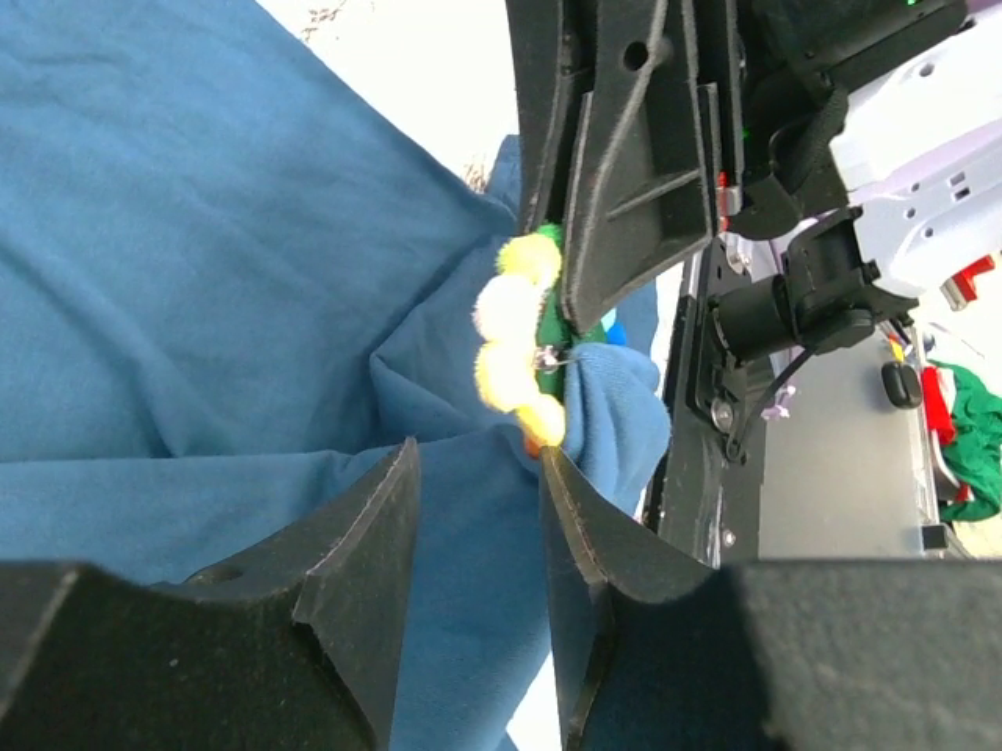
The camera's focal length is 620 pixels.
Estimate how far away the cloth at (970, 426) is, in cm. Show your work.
Real size: about 26.2 cm
Opposite edges: (969, 370), (972, 521)
Apparent size = sqrt((972 - 969)^2 + (521 - 370)^2) = 151 px
Depth = focal length * real size / apparent size = 620 * 26.2 / 151 = 107.6 cm
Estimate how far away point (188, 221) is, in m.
0.250
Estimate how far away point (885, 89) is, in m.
0.266
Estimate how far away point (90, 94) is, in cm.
23.7
